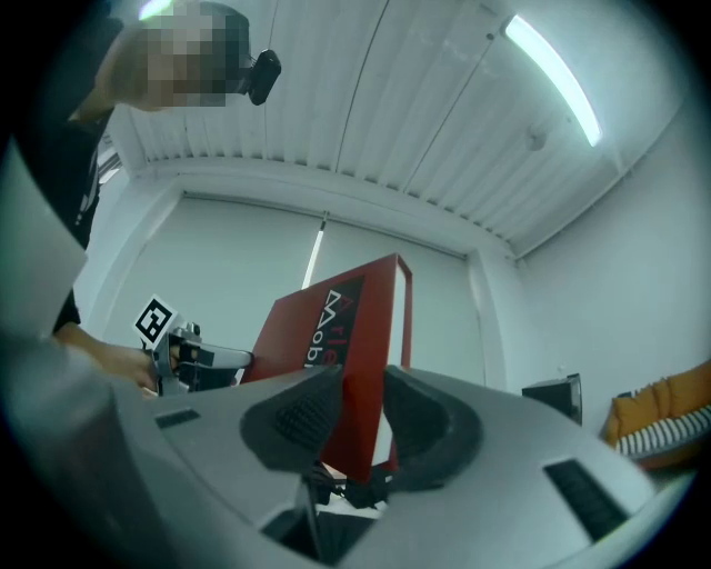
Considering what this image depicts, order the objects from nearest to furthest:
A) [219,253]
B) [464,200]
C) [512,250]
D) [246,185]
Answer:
1. [219,253]
2. [246,185]
3. [464,200]
4. [512,250]

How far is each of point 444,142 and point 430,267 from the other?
3.903ft

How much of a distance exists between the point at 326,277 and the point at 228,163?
157.8 centimetres

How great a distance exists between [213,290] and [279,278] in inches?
19.69

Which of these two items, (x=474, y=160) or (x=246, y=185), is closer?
(x=474, y=160)

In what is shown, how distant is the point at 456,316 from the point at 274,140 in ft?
7.852

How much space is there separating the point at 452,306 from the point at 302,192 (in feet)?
5.979

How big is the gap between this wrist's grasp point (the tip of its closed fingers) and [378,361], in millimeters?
18

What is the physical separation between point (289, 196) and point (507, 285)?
260.9 cm

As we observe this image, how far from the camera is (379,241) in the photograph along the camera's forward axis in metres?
1.630

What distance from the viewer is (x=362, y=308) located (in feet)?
0.451

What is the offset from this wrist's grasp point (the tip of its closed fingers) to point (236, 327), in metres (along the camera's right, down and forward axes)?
(-0.831, 0.228, 0.821)

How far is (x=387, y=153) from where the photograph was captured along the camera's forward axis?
1.274 meters

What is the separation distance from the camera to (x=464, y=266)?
1.896 metres

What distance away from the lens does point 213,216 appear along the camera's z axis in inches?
48.01

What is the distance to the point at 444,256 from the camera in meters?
1.851

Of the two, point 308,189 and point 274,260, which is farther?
point 308,189

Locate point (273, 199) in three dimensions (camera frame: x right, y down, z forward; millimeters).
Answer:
(-891, -841, 1440)

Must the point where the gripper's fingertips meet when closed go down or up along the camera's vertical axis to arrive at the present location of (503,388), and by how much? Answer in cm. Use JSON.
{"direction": "down", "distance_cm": 86.7}

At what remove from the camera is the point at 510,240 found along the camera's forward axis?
192.6 cm

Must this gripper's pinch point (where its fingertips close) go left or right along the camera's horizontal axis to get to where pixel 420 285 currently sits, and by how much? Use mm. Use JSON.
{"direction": "right", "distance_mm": 540}

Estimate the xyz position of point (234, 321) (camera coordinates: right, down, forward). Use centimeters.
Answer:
(-85.6, 24.8, 94.1)

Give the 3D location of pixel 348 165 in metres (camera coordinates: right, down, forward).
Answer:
(-0.149, -1.135, 1.395)

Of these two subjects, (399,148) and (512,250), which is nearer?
(399,148)

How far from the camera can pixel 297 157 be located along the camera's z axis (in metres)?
1.317

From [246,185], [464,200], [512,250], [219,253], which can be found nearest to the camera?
[219,253]

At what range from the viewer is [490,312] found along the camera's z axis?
4.795ft
